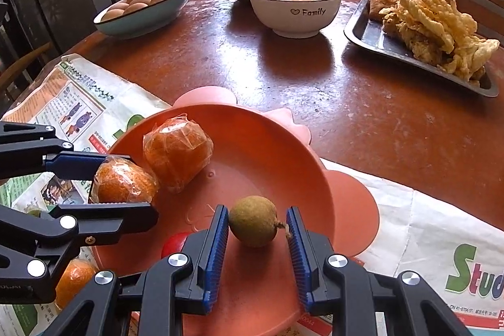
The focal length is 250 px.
If the tomato at [173, 246] and the small brown fruit at [254, 222] were both pushed leftward across the camera's view, which of the tomato at [173, 246] or the small brown fruit at [254, 222] would be in the lead?
the tomato
If x-coordinates increased from the right edge toward the left edge, would the small brown fruit at [254, 222] have a lower x-coordinate than the tomato at [173, 246]?
yes
